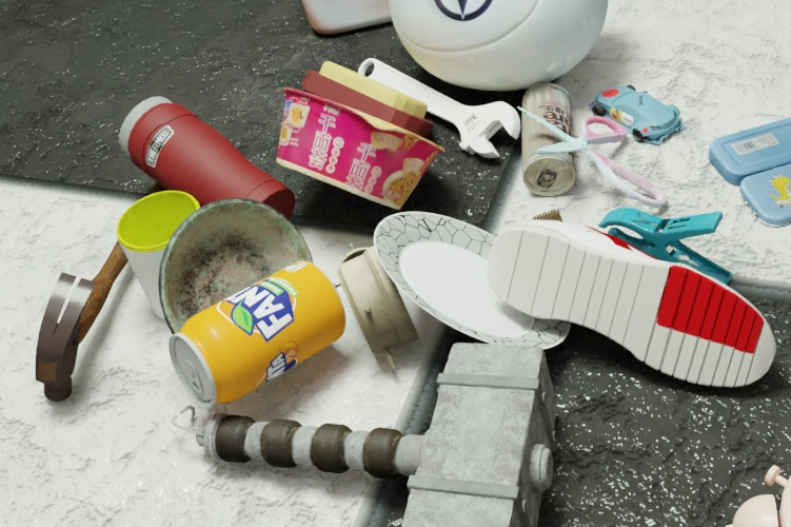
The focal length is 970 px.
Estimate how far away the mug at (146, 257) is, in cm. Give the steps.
Opposite edges: (190, 194), (153, 311)
Actual size across the line of sight: about 12.1 cm
Apparent size = sqrt((190 - 153)^2 + (311 - 194)^2) = 123 px
Depth = focal length * actual size / apparent size = 970 * 12.1 / 123 = 95.4 cm
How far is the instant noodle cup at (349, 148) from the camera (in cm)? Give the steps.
Opposite edges: (283, 91), (442, 153)
Actual size across the line of sight: about 17.5 cm
Apparent size = sqrt((442 - 283)^2 + (153 - 91)^2) = 171 px
Depth = focal length * actual size / apparent size = 970 * 17.5 / 171 = 99.3 cm
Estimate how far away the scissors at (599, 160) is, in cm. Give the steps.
Opposite edges: (521, 107), (667, 205)
Actual size across the line of sight: about 17.6 cm
Apparent size = sqrt((667 - 521)^2 + (205 - 107)^2) = 176 px
Depth = focal length * actual size / apparent size = 970 * 17.6 / 176 = 97.0 cm
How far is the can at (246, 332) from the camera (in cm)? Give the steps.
Opposite edges: (178, 377), (338, 293)
Actual size across the line of sight: about 15.6 cm
Apparent size = sqrt((338 - 178)^2 + (377 - 293)^2) = 181 px
Depth = focal length * actual size / apparent size = 970 * 15.6 / 181 = 83.6 cm
